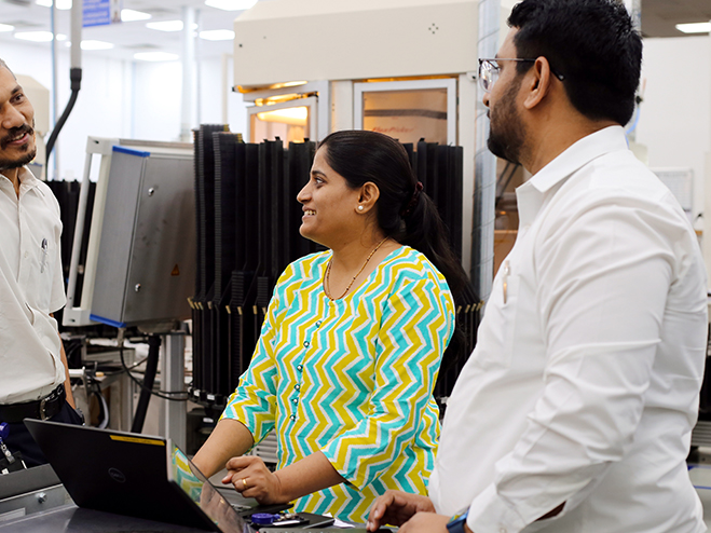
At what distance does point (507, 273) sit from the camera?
1248 millimetres

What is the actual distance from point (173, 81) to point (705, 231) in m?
11.4

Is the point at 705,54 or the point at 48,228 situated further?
the point at 705,54

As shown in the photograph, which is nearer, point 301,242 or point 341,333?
point 341,333

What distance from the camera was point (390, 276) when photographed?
72.0 inches

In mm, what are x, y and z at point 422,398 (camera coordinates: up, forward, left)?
(-265, 1761, -134)

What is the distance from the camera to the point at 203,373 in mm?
3177

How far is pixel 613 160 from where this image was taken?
47.4 inches

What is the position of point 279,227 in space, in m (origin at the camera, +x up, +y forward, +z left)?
(0.14, 3.09, 0.27)

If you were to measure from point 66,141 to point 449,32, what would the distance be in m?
13.2

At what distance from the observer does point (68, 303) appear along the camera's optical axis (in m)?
3.57

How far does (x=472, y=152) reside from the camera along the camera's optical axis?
11.3 feet

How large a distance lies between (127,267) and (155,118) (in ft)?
45.6

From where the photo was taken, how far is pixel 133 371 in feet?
14.2

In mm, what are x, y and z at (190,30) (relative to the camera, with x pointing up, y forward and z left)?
(3201, 11777, 2241)

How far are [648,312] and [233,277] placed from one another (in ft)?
7.13

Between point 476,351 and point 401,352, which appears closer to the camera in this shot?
point 476,351

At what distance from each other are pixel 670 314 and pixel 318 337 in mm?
839

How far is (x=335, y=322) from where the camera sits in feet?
6.01

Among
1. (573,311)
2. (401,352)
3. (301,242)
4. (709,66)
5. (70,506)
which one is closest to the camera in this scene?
(573,311)

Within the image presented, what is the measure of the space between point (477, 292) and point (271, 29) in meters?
1.38

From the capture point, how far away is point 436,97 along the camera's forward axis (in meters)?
3.54

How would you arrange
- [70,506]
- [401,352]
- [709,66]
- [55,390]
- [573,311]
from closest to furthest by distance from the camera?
[573,311] → [70,506] → [401,352] → [55,390] → [709,66]
